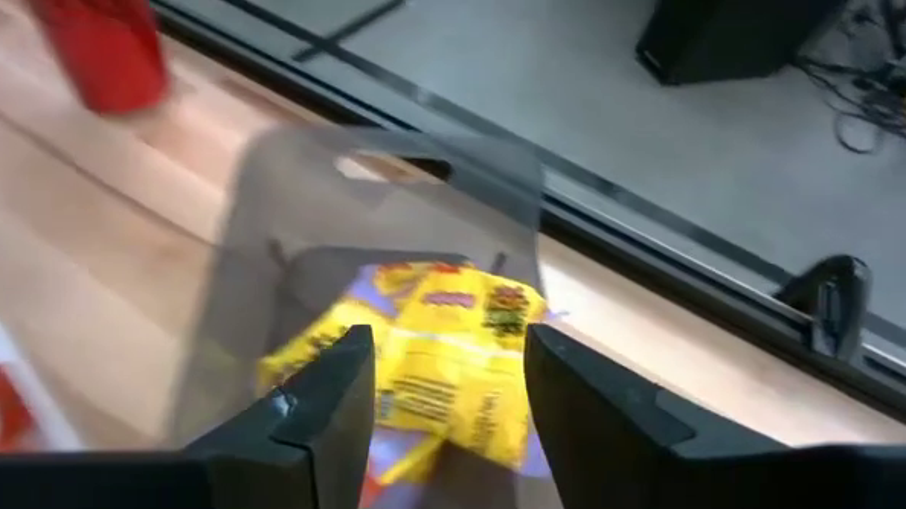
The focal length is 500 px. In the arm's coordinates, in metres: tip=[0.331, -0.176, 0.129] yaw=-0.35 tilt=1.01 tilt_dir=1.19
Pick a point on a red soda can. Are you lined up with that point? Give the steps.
Red soda can: pixel (98, 26)
Where the gripper would land if lowered straight down: (423, 490)
Gap right in the picture ≈ -0.194 m
Gap up in the picture ≈ 0.235 m
Picture right, in the arm's axes = (cos(yaw), sin(yaw)) = (cos(-0.35), sin(-0.35)) = (0.939, -0.343)
Picture up, in the arm's axes = (-sin(yaw), cos(yaw)) = (0.343, 0.939)
Move = gap right * picture right + gap up * picture up = -0.194 * (0.939, -0.343) + 0.235 * (0.343, 0.939) = (-0.102, 0.287) m
Goal = tip + move = (0.331, -0.176) + (-0.102, 0.287) = (0.229, 0.111) m
Length of the move = sqrt((-0.102)^2 + 0.287^2) = 0.305 m
Lined up (within 0.02 m)? 0.305 >= 0.02, so no
